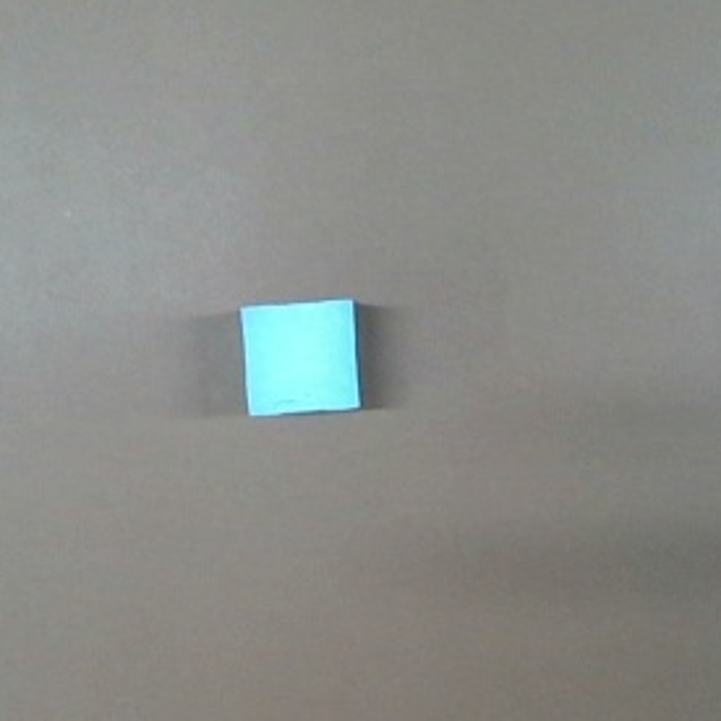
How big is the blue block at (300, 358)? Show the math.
True size ~ 5.9 cm
Edges: (246, 362), (356, 354)
Size in pixels = sqrt((356 - 246)**2 + (362 - 354)**2) = 110 px
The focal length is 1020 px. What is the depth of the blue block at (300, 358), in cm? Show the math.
Distance from the camera = focal length * true size / size in pixels = 1020 * 5.9 / 110 = 54.7 cm
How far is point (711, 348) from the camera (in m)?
0.600
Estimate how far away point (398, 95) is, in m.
0.585
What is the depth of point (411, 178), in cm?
59.2
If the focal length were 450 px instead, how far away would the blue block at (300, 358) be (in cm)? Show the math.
Distance from the camera = focal length * true size / size in pixels = 450 * 5.9 / 110 = 24.1 cm
